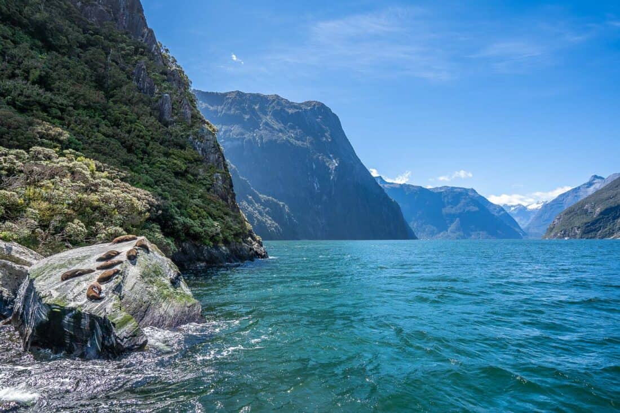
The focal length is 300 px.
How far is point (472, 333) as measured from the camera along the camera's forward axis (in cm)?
1283

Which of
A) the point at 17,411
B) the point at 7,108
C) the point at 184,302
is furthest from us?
the point at 7,108

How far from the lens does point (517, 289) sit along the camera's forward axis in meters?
23.0

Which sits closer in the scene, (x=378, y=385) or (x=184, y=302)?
(x=378, y=385)

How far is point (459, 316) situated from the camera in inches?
607

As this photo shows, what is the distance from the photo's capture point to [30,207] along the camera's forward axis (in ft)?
57.0

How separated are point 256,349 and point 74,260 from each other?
27.5 feet

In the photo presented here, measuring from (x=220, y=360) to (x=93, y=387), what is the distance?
132 inches

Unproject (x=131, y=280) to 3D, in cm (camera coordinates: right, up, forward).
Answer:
(-701, -291, 1170)

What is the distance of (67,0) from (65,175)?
45.3 m

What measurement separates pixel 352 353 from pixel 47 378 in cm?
895

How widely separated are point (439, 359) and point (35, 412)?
36.5 ft

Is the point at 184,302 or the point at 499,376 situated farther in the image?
the point at 184,302

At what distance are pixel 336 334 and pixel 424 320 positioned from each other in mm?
4890

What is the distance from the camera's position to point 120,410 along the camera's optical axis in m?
6.76

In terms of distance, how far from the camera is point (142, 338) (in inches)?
392

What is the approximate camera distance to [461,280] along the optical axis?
26984 mm

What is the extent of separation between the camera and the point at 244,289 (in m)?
21.0

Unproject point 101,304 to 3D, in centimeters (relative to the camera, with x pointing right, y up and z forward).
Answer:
(-679, -319, 970)

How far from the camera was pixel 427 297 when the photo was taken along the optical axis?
19719 mm

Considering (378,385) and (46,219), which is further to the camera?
(46,219)

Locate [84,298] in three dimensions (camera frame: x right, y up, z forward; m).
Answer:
(-7.34, -3.00, 9.70)

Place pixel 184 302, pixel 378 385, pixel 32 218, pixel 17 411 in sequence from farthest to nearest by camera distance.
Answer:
pixel 32 218
pixel 184 302
pixel 378 385
pixel 17 411
